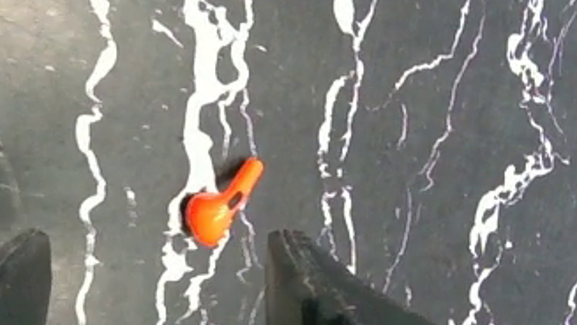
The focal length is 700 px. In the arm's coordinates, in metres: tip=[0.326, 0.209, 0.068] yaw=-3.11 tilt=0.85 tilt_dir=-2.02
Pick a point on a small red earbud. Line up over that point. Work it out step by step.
Small red earbud: pixel (221, 207)
Going straight down, the gripper lands at: (69, 195)
Error right in the picture ≈ 0.048 m
Error up in the picture ≈ -0.008 m
Picture right, in the arm's axes = (cos(yaw), sin(yaw)) = (cos(-3.11), sin(-3.11)) = (-1.000, -0.032)
Picture up, in the arm's axes = (-sin(yaw), cos(yaw)) = (0.032, -1.000)
Move = error right × picture right + error up × picture up = 0.048 × (-1.000, -0.032) + (-0.008) × (0.032, -1.000) = (-0.048, 0.006) m
New position = tip + move = (0.326, 0.209) + (-0.048, 0.006) = (0.278, 0.215) m
Distance to move = √((-0.048)² + 0.006²) = 0.048 m
Lined up to begin with (within 0.02 m)? 0.048 ≥ 0.02, so no
